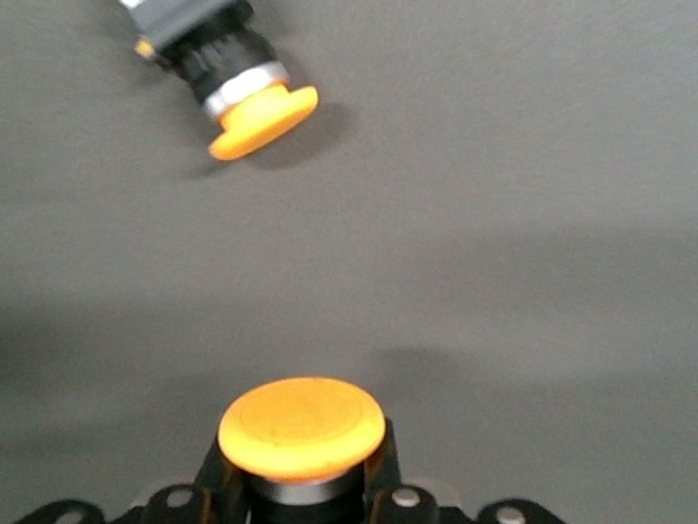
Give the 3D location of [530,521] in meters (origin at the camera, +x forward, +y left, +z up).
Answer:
(0.110, -0.033, -0.047)

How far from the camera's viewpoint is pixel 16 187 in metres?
0.21

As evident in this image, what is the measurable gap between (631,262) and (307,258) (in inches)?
4.73

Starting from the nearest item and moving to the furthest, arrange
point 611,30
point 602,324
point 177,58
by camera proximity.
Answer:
point 177,58, point 611,30, point 602,324

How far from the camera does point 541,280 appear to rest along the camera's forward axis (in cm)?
22.5

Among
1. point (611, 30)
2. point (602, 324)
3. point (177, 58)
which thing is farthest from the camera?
point (602, 324)

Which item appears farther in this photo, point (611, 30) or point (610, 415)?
point (610, 415)

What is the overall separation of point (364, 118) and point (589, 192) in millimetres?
86

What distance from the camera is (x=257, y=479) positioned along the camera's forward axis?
137mm

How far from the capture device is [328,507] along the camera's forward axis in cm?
13.9

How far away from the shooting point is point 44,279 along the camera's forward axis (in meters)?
0.22

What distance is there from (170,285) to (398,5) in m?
0.13

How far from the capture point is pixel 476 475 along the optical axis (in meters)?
0.24

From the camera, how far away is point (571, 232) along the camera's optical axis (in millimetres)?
221

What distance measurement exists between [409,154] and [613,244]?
83mm

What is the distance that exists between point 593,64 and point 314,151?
10.1cm

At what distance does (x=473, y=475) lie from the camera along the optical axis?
0.791ft

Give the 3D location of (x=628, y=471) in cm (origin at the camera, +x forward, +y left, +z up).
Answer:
(24.3, -11.2, -8.4)

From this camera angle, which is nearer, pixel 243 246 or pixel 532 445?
pixel 243 246

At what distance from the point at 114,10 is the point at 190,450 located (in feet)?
0.54

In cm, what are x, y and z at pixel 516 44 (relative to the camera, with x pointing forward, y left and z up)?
(20.6, -5.8, 7.5)

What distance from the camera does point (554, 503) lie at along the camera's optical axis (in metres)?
0.24
